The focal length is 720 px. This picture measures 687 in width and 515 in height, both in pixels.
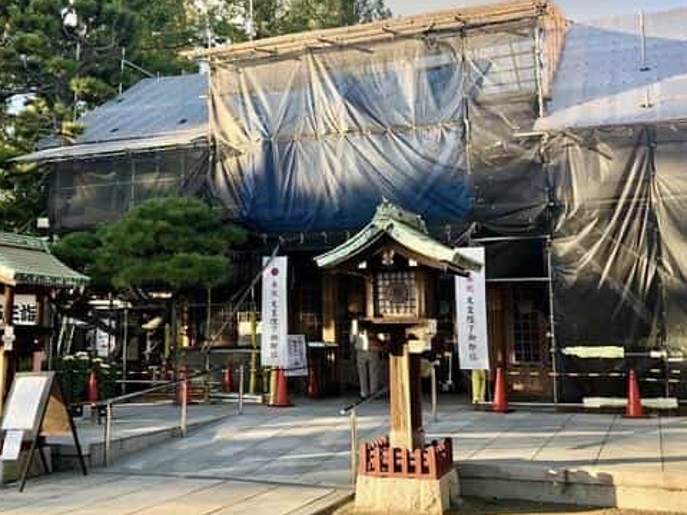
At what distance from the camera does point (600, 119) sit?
14.4 metres

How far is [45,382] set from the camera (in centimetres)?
936

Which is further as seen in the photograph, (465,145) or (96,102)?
(96,102)

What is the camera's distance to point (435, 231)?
15.3 meters

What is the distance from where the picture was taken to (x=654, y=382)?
13.5 m

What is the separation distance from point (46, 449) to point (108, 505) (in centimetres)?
245

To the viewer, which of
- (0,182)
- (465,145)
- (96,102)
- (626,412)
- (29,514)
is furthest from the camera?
(96,102)

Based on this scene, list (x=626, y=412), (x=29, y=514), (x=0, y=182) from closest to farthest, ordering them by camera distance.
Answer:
1. (x=29, y=514)
2. (x=626, y=412)
3. (x=0, y=182)

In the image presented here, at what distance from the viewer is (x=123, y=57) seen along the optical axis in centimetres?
2767

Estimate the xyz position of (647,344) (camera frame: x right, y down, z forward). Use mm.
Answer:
(5643, 1598, 13640)

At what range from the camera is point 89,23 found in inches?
1008

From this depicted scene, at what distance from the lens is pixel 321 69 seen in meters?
17.6

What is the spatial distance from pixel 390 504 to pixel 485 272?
7973mm

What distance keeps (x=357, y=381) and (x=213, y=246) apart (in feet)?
16.8

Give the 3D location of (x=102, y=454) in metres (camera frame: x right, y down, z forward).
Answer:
(-3.54, 2.88, 10.57)

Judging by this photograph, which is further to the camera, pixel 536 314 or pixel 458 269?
pixel 536 314

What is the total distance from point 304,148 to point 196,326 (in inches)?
220

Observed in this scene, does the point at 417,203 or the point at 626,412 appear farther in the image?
the point at 417,203

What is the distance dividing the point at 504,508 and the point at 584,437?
3.33 metres

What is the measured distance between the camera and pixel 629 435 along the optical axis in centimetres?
1098

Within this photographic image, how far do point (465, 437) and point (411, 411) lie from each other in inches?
129

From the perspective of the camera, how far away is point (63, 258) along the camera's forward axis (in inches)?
636

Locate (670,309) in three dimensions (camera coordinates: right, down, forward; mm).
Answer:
(5994, 948, 13461)
